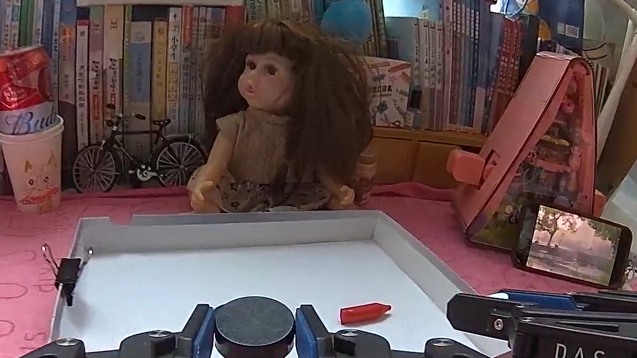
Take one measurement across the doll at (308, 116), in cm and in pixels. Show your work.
True span ≈ 18.9 cm
Edge pixels: (206, 116), (369, 116)
Apparent span = 369 − 206 = 163 px
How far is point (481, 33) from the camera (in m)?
0.587
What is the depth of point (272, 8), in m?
0.529
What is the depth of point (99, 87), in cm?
48.2
